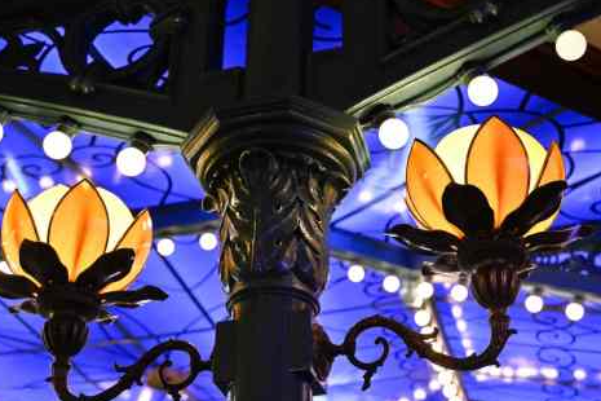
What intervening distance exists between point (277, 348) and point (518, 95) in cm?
333

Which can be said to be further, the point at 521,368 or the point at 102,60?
the point at 521,368

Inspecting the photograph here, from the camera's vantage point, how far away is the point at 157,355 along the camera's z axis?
2169 mm

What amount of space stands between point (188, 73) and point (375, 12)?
1.55 ft

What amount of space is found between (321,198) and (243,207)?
0.57ft

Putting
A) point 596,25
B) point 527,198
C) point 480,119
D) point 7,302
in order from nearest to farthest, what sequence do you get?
point 527,198 → point 596,25 → point 480,119 → point 7,302

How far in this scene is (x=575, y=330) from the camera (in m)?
7.67

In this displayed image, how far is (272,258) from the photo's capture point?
2166mm

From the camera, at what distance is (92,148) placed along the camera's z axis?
5.87 m

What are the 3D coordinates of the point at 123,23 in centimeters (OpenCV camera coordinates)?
(-47, -47, 282)

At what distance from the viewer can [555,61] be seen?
14.5 feet

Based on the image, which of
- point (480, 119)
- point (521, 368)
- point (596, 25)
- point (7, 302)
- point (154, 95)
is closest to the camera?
point (154, 95)

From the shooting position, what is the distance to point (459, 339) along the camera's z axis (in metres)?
8.51

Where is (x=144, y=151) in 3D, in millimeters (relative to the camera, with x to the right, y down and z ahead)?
(-372, -115, 2521)

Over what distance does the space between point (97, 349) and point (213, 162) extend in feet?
22.7

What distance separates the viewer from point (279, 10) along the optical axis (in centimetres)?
249

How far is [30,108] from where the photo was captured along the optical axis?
8.68ft

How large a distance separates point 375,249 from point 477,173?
4664 mm

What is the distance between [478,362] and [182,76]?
39.6 inches

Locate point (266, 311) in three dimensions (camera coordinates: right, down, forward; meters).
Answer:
(-0.07, 0.22, 2.13)

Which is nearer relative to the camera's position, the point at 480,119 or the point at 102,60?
the point at 102,60

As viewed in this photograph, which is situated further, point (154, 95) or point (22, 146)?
point (22, 146)

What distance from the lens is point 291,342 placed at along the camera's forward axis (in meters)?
2.13
